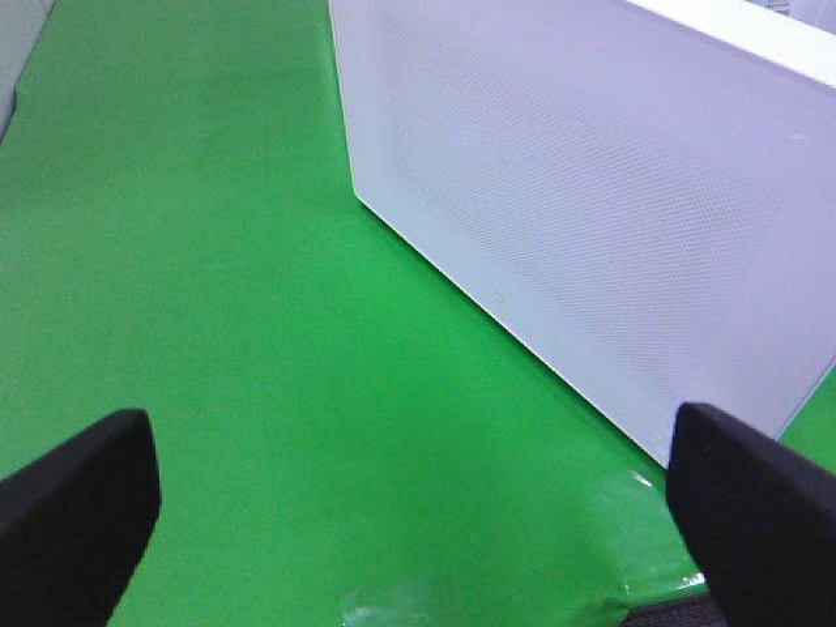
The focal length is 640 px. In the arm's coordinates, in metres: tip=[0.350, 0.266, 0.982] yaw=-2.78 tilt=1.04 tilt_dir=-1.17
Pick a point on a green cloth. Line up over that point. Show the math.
Green cloth: at (375, 463)
Spot straight below the gripper: below the picture
Gap right in the picture ≈ -0.036 m
Gap up in the picture ≈ 0.112 m
Picture right, in the arm's axes = (cos(yaw), sin(yaw)) = (cos(-2.78), sin(-2.78)) = (-0.935, -0.354)
Picture up, in the arm's axes = (-sin(yaw), cos(yaw)) = (0.354, -0.935)
Move = gap right * picture right + gap up * picture up = -0.036 * (-0.935, -0.354) + 0.112 * (0.354, -0.935) = (0.073, -0.092) m
Goal = tip + move = (0.350, 0.266) + (0.073, -0.092) = (0.423, 0.174) m
Distance to move = sqrt(0.073^2 + (-0.092)^2) = 0.117 m
Lined up before the move (within 0.02 m)? 0.117 >= 0.02, so no
